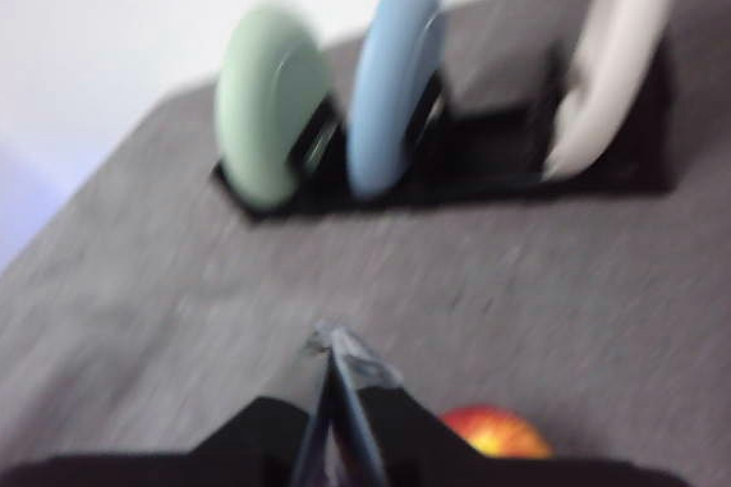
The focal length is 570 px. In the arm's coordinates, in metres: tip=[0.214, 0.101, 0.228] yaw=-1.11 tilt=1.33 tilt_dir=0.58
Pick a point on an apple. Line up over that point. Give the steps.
Apple: pixel (495, 428)
Spot straight below the gripper: below the picture
Gap right in the picture ≈ 0.013 m
Gap up in the picture ≈ 0.074 m
Picture right, in the arm's axes = (cos(yaw), sin(yaw)) = (cos(-1.11), sin(-1.11)) = (0.445, -0.896)
Picture up, in the arm's axes = (-sin(yaw), cos(yaw)) = (0.896, 0.445)
Move = gap right · picture right + gap up · picture up = 0.013 · (0.445, -0.896) + 0.074 · (0.896, 0.445) = (0.072, 0.021) m
Target = tip + move = (0.214, 0.101) + (0.072, 0.021) = (0.286, 0.122) m
Distance to move = √(0.072² + 0.021²) = 0.075 m
Lined up before the move (within 0.02 m)? 0.075 ≥ 0.02, so no
